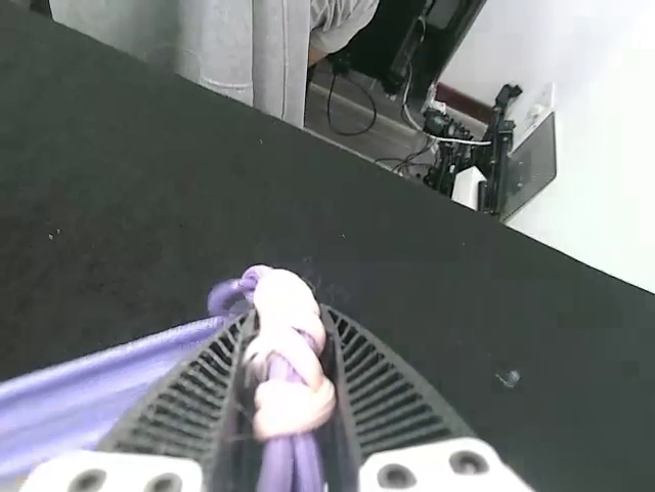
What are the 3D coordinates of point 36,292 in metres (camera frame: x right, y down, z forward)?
(-0.205, 0.036, 0.336)

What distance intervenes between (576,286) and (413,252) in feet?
0.58

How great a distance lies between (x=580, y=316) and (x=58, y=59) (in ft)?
1.84

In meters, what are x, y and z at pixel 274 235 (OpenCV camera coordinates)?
(-0.041, -0.006, 0.409)

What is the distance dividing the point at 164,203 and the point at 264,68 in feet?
1.10

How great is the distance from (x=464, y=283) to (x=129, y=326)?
0.29m

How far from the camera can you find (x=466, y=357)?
39.9cm

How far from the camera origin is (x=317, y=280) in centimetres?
39.9

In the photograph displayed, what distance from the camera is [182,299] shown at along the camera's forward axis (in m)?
0.36

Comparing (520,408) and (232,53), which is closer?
(520,408)

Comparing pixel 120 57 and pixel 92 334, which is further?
pixel 120 57

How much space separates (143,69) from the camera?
461 mm

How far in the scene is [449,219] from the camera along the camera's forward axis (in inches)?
18.53

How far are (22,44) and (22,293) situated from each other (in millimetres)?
258

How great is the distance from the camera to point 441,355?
0.40 meters

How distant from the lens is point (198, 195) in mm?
409

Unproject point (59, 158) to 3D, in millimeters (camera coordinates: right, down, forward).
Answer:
(-220, -71, 393)

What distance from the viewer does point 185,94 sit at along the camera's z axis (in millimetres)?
459

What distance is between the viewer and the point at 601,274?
0.49 metres

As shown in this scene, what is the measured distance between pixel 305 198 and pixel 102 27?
0.35 m

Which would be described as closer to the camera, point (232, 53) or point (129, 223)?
point (129, 223)
